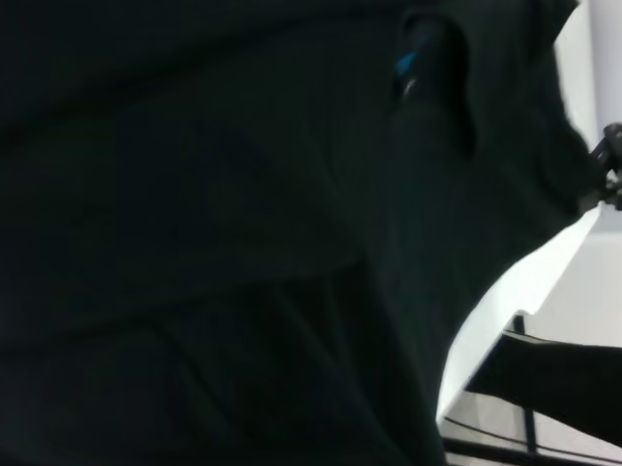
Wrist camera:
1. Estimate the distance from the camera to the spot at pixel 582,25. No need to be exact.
Depth: 73 cm.
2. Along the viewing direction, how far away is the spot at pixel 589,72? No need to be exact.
Roughly 76 cm from the viewpoint.
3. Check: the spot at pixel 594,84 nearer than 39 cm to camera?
No.
